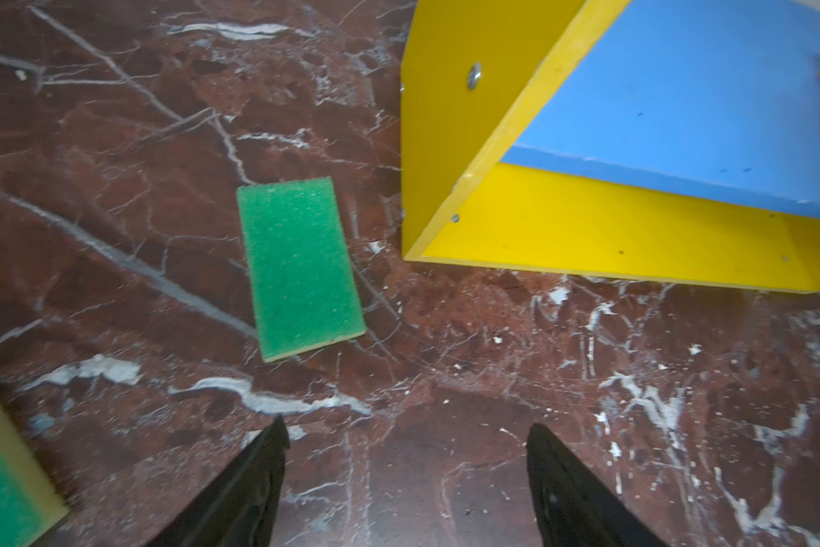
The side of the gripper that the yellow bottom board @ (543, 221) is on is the right.
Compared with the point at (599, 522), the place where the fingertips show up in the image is higher.
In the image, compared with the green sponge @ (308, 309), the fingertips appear lower.
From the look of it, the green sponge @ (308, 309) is 21.3 cm from the camera.
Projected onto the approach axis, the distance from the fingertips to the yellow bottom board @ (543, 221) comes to 22.1 cm.
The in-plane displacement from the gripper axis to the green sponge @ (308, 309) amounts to 6.3 cm to the left and 3.4 cm down.
